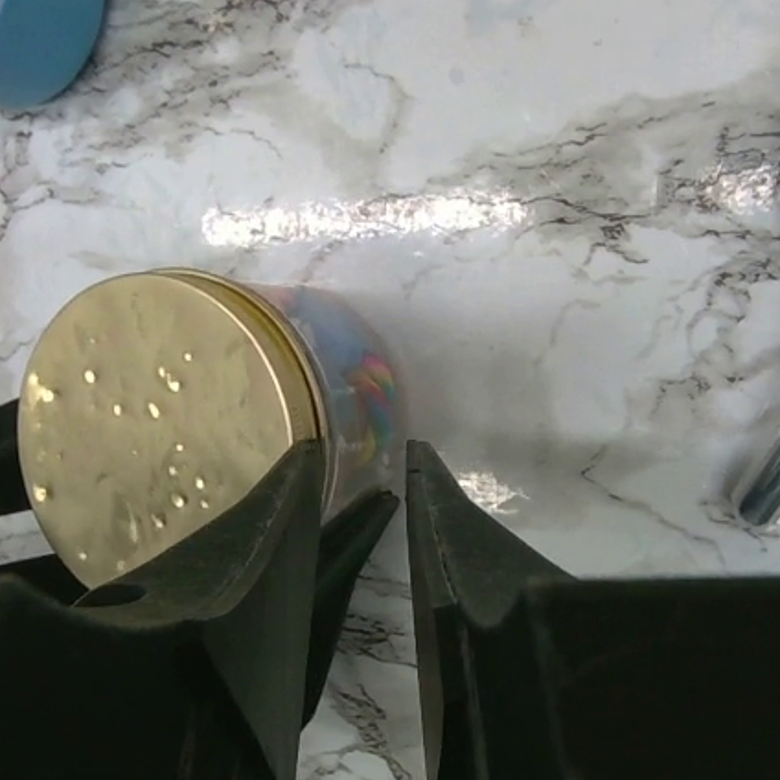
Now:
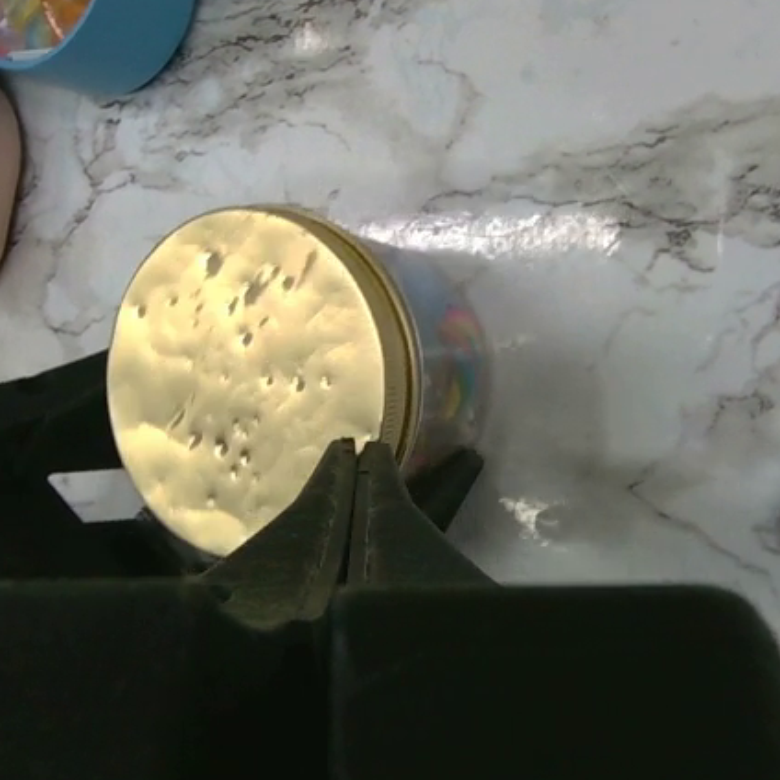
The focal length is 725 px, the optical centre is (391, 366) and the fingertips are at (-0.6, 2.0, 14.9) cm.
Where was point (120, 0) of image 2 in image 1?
[24, 11]
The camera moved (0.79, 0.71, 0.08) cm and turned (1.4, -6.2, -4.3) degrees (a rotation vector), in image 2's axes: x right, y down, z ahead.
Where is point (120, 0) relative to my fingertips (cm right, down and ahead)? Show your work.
Match in image 1: (24, 11)
Lens distortion: small
Without the rotation = (24, 11) rotated by (-1.4, 6.2, 4.3) degrees = (146, 26)
Disparity in x = 146 − 120 = 26 px
Pixels from centre = 146 − 391 = -245 px
Depth = (focal length × move right − pixels from centre × move ahead) ÷ disparity = (725 × 0.79 − (-245) × 0.08) ÷ 26 = (572.75 − (-19.6)) ÷ 26 = 592.35 ÷ 26 = 22.8 cm
Right of the camera = (x − centre x) × depth ÷ focal length = (120 − 391) × 22.8 ÷ 725 = -8.5 cm
Down from the camera = (y − centre y) × depth ÷ focal length = (0 − 366) × 22.8 ÷ 725 = -11.5 cm
Offset = (right, down, depth) − fingertips = (-8.5, -11.5, 22.8) − (-0.6, 2.0, 14.9) = (-7.9, -13.5, 7.9) cm
Would the fingertips close on that exact spot? no
